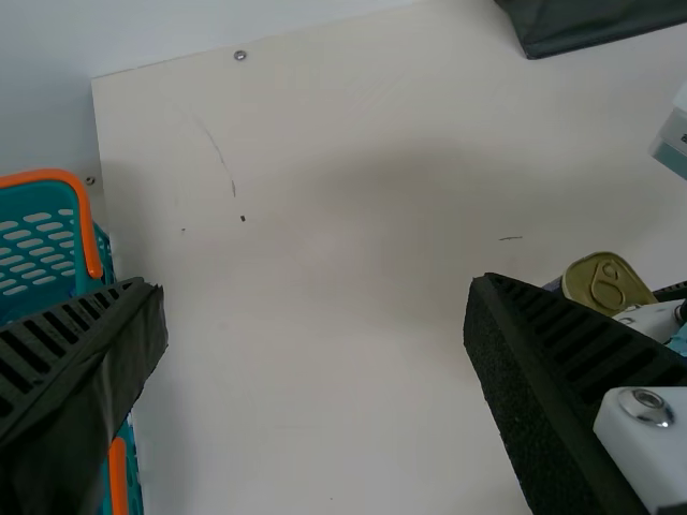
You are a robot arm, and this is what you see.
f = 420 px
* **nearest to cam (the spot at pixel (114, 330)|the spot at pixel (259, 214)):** the spot at pixel (114, 330)
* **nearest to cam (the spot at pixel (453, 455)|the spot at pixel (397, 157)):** the spot at pixel (453, 455)
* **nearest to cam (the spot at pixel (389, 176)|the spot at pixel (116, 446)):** the spot at pixel (116, 446)
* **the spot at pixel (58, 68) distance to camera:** 44.9 cm
